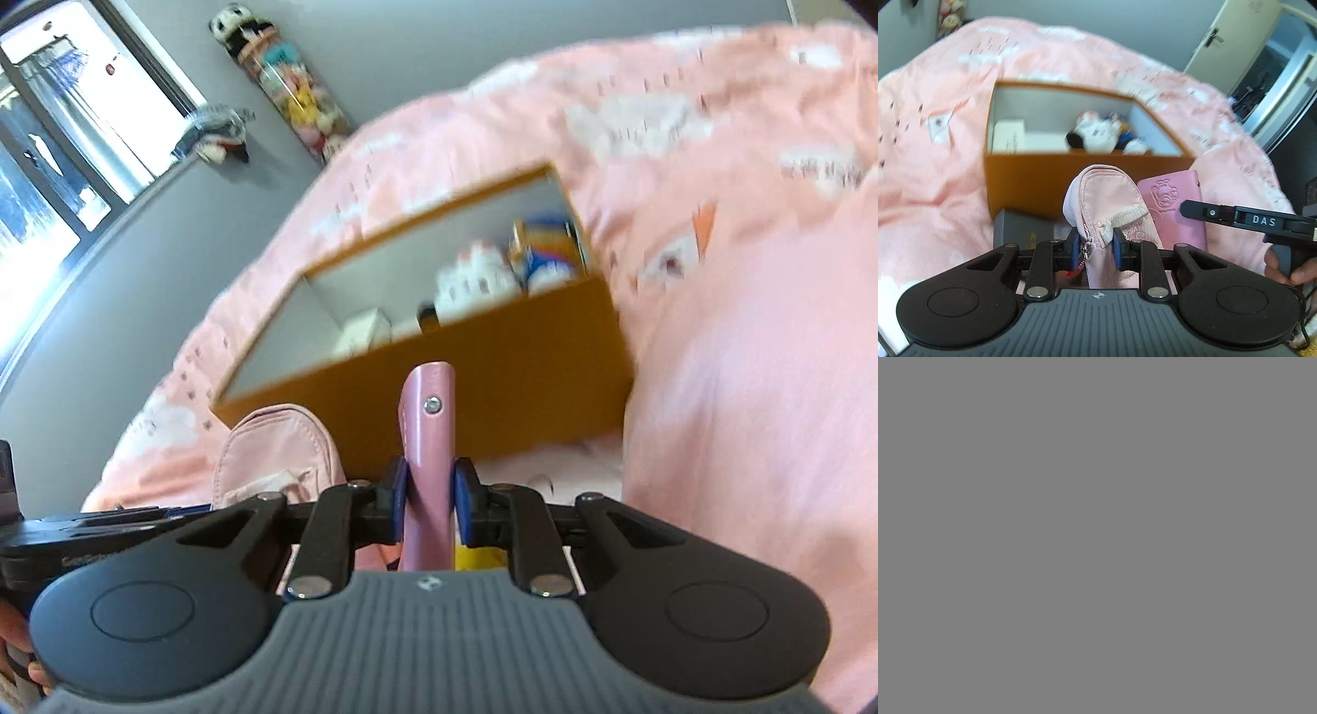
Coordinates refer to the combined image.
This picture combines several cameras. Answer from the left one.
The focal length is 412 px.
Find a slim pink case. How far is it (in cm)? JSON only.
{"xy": [425, 435], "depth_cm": 13.1}
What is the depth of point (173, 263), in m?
1.38
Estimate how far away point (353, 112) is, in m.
1.91
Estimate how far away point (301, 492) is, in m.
0.22
